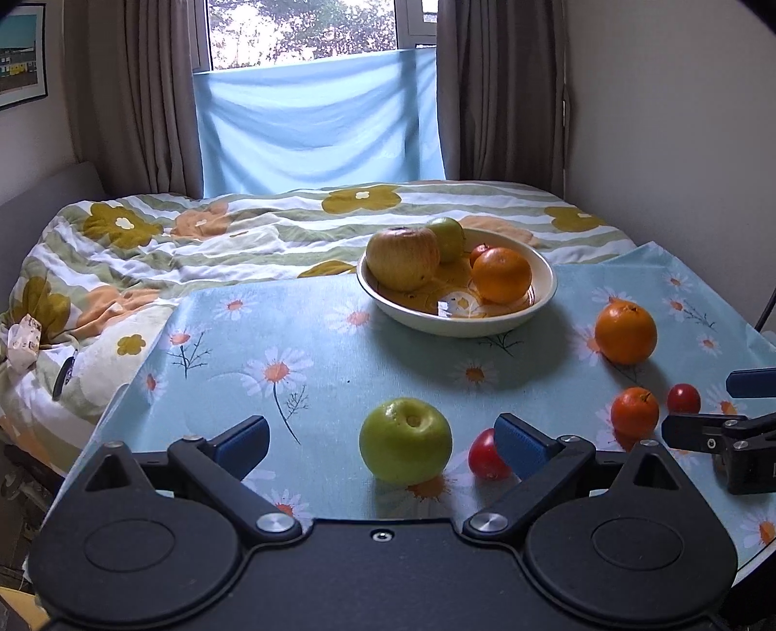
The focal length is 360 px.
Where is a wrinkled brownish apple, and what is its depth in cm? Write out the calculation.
Pixel: (402, 257)
Edge pixels: (365, 259), (439, 259)
Size in the image = 439 - 365 = 74 px
True size ~ 7.1 cm
Depth = focal length * true size / size in the image = 360 * 7.1 / 74 = 34.5 cm
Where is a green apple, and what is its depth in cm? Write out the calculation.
Pixel: (405, 441)
Edge pixels: (361, 456), (449, 427)
Size in the image = sqrt((449 - 361)**2 + (456 - 427)**2) = 93 px
True size ~ 5.1 cm
Depth = focal length * true size / size in the image = 360 * 5.1 / 93 = 19.7 cm
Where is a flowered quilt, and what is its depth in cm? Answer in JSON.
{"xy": [109, 270], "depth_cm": 85.7}
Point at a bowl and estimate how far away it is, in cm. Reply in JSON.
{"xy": [545, 281], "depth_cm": 33.7}
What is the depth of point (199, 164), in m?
1.40
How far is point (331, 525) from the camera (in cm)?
6.2
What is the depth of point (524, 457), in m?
0.11
